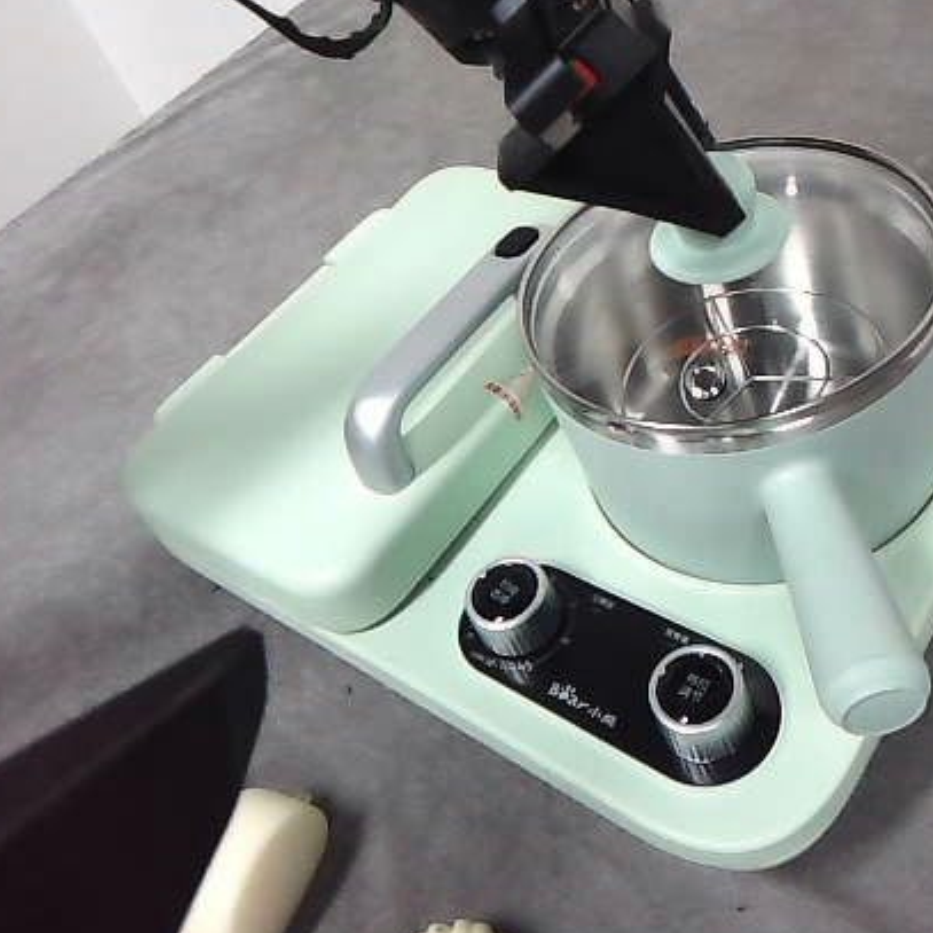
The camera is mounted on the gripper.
In the hand cam, gripper up or down to aim squarely at the smooth cream-white block bun @ [269, 849]?
Down.

How far to go forward till I'm level with the smooth cream-white block bun @ [269, 849]?
Approx. 8.0 inches.

what's the side-to-side gap from the fingers to the smooth cream-white block bun @ [269, 849]
Left 5.1 inches.

